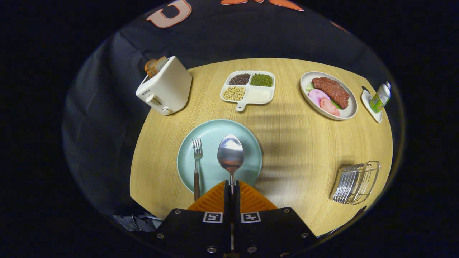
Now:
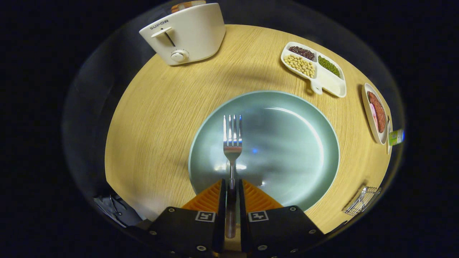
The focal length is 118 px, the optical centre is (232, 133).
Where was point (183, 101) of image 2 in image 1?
[175, 136]
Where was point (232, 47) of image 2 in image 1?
[195, 95]
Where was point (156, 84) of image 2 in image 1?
[159, 128]
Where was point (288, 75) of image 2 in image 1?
[227, 105]
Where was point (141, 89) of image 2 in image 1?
[151, 132]
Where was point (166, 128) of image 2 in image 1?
[169, 152]
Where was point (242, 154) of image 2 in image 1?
[203, 157]
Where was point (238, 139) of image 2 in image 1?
[200, 149]
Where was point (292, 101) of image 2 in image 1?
[221, 122]
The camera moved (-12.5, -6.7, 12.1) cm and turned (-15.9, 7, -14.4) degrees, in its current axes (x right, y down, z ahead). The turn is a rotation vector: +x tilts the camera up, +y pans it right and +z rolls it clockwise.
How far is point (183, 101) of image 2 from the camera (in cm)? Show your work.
Same point in image 1: (175, 136)
Lens distortion: too large to triangulate
Estimated depth: about 19.0 cm
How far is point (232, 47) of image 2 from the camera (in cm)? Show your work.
Same point in image 1: (195, 95)
Lens distortion: too large to triangulate
Estimated depth: about 20.7 cm
